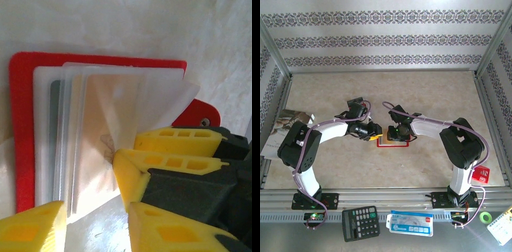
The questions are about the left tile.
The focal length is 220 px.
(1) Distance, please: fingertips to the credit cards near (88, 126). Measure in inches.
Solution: 1.8 in
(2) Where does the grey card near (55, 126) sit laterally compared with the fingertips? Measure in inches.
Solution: 0.8 in left
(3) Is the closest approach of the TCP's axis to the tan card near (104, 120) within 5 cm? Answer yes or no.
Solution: yes
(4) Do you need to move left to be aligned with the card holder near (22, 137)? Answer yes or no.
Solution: yes
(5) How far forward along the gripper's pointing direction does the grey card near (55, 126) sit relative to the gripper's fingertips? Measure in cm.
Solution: 2.7 cm
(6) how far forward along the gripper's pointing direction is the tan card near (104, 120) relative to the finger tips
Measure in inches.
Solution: 2.0 in
